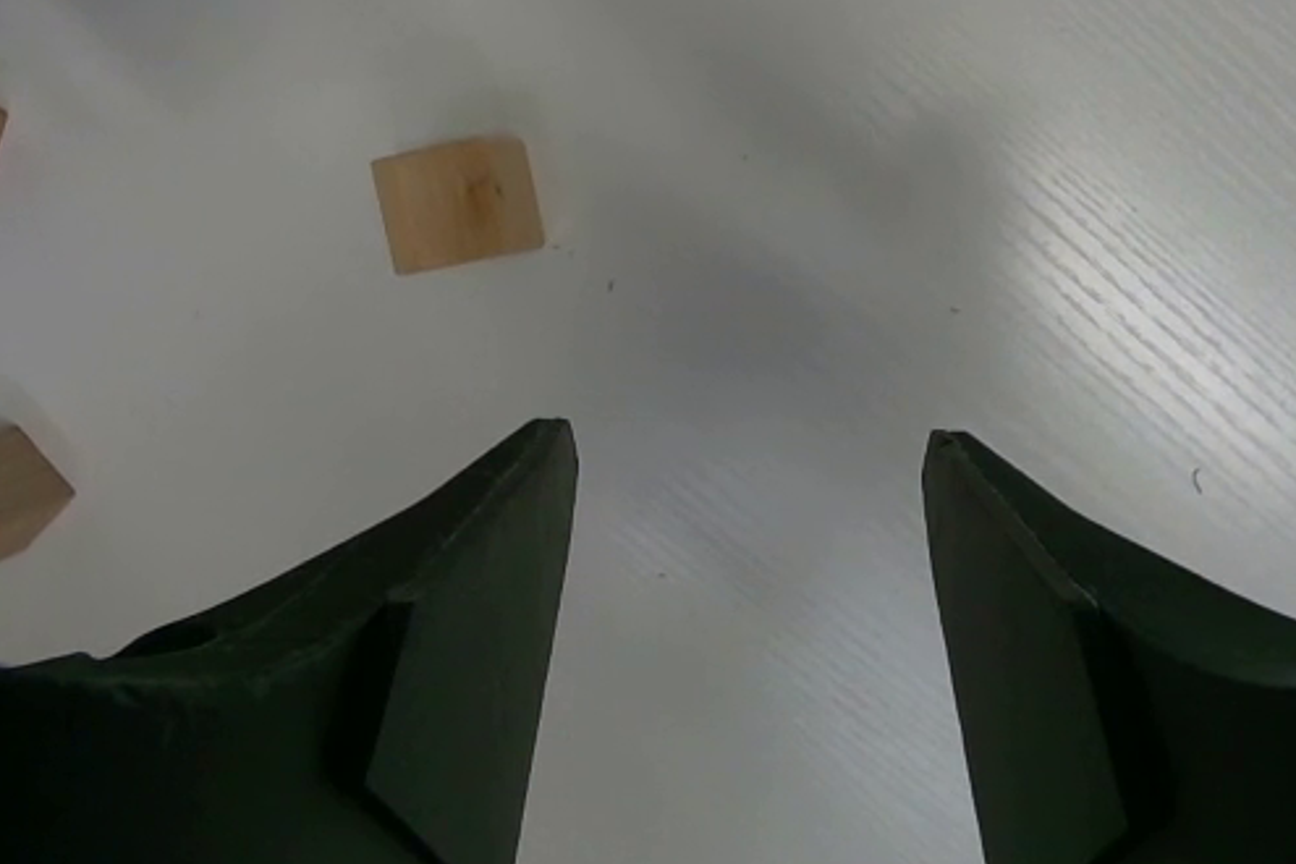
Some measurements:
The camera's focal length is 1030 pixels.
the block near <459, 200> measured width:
4 cm
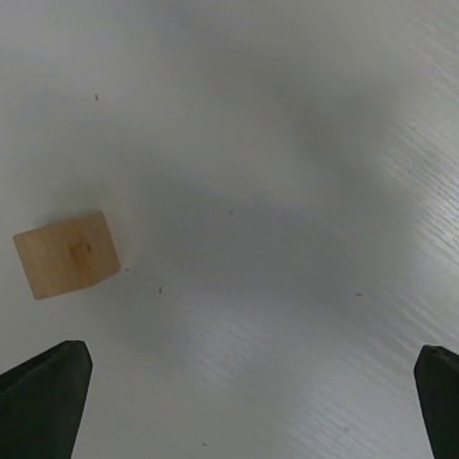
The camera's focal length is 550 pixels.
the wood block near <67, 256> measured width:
4 cm
